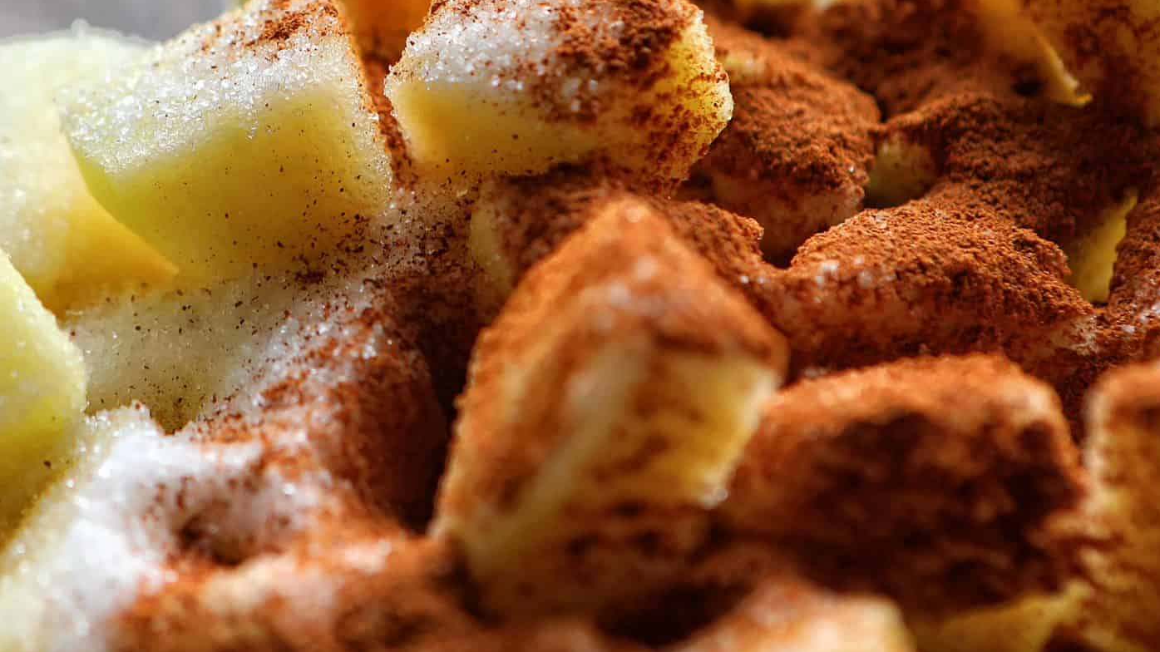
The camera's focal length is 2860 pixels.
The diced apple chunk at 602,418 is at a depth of 13.8 centimeters.
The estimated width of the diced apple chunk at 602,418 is 1.4 centimeters.
